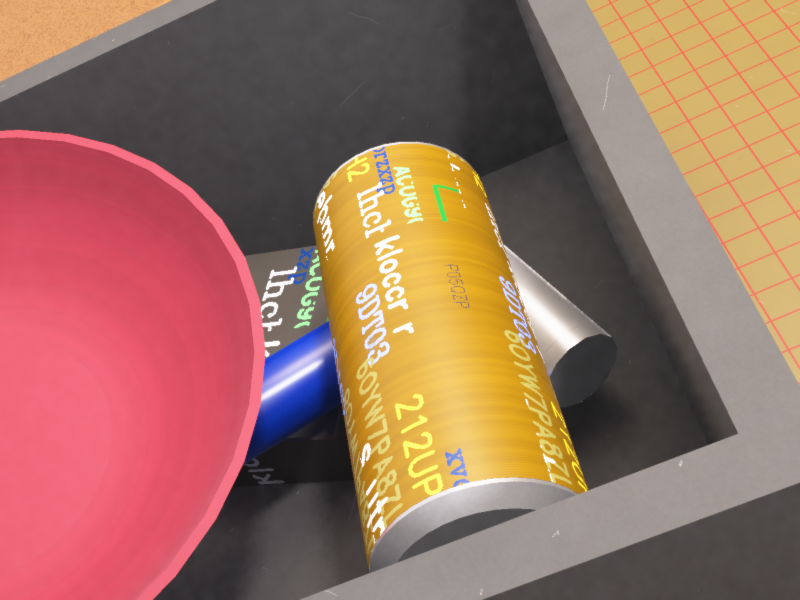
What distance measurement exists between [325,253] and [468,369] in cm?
7.5

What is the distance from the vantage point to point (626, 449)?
1.176 ft

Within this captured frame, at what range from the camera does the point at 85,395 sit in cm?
35.2

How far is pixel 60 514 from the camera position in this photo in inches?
13.00

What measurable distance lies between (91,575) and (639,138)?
18.3 centimetres

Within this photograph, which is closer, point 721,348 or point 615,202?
point 721,348

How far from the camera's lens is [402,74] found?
424mm

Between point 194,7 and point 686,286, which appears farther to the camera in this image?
point 194,7

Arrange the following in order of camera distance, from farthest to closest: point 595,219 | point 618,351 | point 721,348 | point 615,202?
point 595,219
point 618,351
point 615,202
point 721,348

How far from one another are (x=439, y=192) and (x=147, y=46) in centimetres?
13.7

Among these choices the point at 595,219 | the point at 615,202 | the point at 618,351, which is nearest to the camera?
the point at 615,202

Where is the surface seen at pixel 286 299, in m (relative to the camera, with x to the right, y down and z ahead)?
(-0.041, 0.000, 0.420)

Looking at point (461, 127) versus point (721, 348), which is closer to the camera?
point (721, 348)

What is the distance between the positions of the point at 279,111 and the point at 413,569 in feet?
0.80

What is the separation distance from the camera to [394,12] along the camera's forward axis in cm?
40.6

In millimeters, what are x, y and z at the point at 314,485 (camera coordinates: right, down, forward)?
(-29, 63, 396)

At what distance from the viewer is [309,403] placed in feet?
1.17

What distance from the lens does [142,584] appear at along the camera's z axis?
288mm

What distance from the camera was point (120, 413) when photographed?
1.138 ft

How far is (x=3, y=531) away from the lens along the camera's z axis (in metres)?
0.33

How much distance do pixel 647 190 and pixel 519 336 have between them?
0.164 ft

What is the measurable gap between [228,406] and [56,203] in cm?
10.0

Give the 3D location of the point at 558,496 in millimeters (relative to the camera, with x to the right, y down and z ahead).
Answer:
(34, 42, 249)
